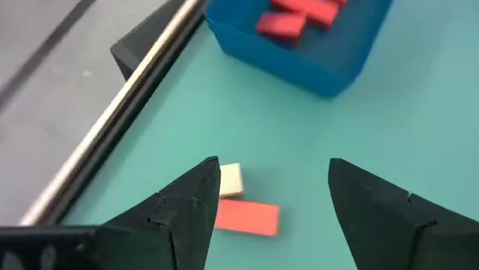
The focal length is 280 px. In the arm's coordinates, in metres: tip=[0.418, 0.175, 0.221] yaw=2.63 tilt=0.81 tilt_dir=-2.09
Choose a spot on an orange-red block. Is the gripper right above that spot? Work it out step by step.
Orange-red block: at (247, 219)
Where the gripper would land: (260, 223)
Gap right in the picture ≈ -0.014 m
Gap up in the picture ≈ 0.004 m
Picture right, in the arm's axes = (cos(yaw), sin(yaw)) = (cos(2.63), sin(2.63)) = (-0.872, 0.490)
Picture up, in the arm's axes = (-sin(yaw), cos(yaw)) = (-0.490, -0.872)
Move = gap right × picture right + gap up × picture up = -0.014 × (-0.872, 0.490) + 0.004 × (-0.490, -0.872) = (0.010, -0.010) m
Target = tip + move = (0.418, 0.175) + (0.010, -0.010) = (0.428, 0.165) m
Length of the move = √(0.010² + (-0.010)²) = 0.014 m
Lined up (within 0.02 m)? 0.014 < 0.02, so yes
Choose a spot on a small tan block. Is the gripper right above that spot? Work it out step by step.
Small tan block: at (229, 181)
Where the gripper would land: (260, 223)
Gap right in the picture ≈ -0.031 m
Gap up in the picture ≈ 0.040 m
Picture right, in the arm's axes = (cos(yaw), sin(yaw)) = (cos(2.63), sin(2.63)) = (-0.872, 0.490)
Picture up, in the arm's axes = (-sin(yaw), cos(yaw)) = (-0.490, -0.872)
Move = gap right × picture right + gap up × picture up = -0.031 × (-0.872, 0.490) + 0.040 × (-0.490, -0.872) = (0.007, -0.050) m
Target = tip + move = (0.418, 0.175) + (0.007, -0.050) = (0.425, 0.125) m
Length of the move = √(0.007² + (-0.050)²) = 0.050 m
Lined up (within 0.02 m)? 0.050 ≥ 0.02, so no
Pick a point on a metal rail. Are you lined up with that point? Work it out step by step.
Metal rail: at (128, 110)
Where the gripper would land: (260, 223)
Gap right in the picture ≈ -0.157 m
Gap up in the picture ≈ 0.129 m
Picture right, in the arm's axes = (cos(yaw), sin(yaw)) = (cos(2.63), sin(2.63)) = (-0.872, 0.490)
Picture up, in the arm's axes = (-sin(yaw), cos(yaw)) = (-0.490, -0.872)
Move = gap right × picture right + gap up × picture up = -0.157 × (-0.872, 0.490) + 0.129 × (-0.490, -0.872) = (0.074, -0.189) m
Target = tip + move = (0.418, 0.175) + (0.074, -0.189) = (0.492, -0.014) m
Length of the move = √(0.074² + (-0.189)²) = 0.203 m
Lined up (within 0.02 m)? 0.203 ≥ 0.02, so no
